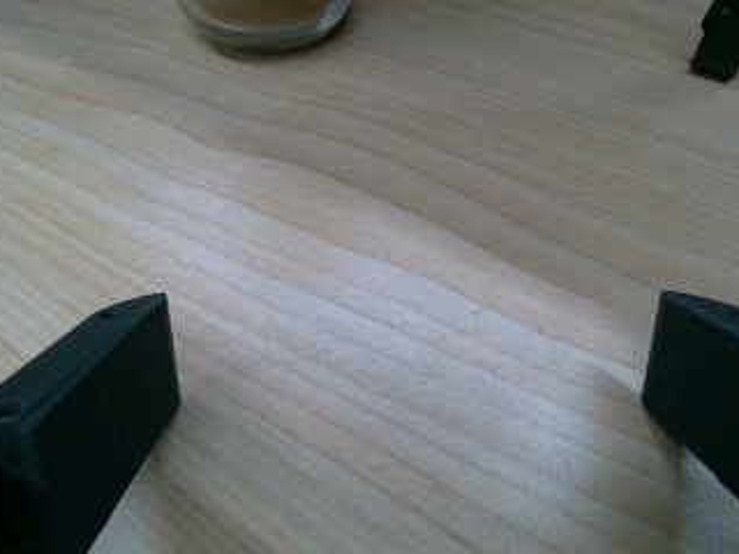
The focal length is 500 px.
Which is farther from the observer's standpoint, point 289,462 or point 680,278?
point 680,278

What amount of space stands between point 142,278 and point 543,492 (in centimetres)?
8.7

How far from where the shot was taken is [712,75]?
0.15 metres

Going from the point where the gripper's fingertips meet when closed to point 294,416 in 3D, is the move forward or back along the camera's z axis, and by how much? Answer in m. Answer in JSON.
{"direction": "back", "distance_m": 0.024}

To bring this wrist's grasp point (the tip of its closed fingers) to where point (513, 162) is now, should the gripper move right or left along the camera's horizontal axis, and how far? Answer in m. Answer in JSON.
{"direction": "right", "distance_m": 0.030}

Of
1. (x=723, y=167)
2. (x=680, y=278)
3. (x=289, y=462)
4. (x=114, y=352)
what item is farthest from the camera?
(x=723, y=167)

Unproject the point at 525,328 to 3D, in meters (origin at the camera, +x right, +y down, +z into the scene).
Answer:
(0.031, 0.010, 0.101)

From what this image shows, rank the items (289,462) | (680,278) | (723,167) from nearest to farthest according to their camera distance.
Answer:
(289,462)
(680,278)
(723,167)

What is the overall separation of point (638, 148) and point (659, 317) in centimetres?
7.3

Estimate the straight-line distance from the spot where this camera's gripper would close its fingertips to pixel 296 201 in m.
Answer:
0.04

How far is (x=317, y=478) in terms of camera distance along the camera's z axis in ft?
0.27

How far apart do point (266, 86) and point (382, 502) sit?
0.381 ft

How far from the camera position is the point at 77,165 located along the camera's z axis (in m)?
0.12

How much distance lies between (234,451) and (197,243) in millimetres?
48

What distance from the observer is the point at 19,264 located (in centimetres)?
10.6

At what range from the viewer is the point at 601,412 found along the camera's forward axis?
3.59 inches

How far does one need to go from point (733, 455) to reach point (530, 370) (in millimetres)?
34

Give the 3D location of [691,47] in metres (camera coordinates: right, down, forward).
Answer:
(0.103, -0.074, 0.162)

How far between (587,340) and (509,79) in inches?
3.45

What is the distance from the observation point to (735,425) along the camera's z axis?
6.6 centimetres

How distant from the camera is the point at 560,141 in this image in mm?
134

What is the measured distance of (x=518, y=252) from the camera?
0.367 feet

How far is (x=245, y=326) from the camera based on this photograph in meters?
0.10

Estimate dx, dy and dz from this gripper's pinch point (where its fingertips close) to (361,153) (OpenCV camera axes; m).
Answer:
(-0.009, -0.038, 0.017)

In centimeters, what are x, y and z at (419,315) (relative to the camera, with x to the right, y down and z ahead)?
(1.0, 0.8, 10.2)

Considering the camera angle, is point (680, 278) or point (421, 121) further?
point (421, 121)
